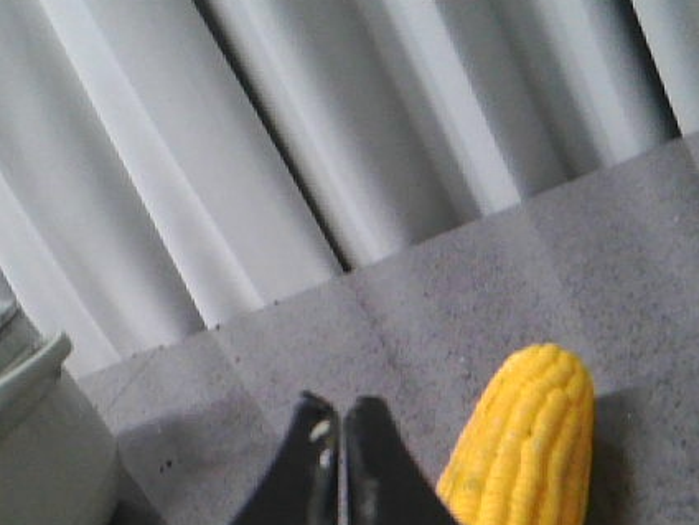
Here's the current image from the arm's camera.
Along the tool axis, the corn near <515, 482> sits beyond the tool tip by 119 millimetres.
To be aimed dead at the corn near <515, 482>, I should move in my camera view down.
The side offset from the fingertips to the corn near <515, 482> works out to 59 millimetres to the right.
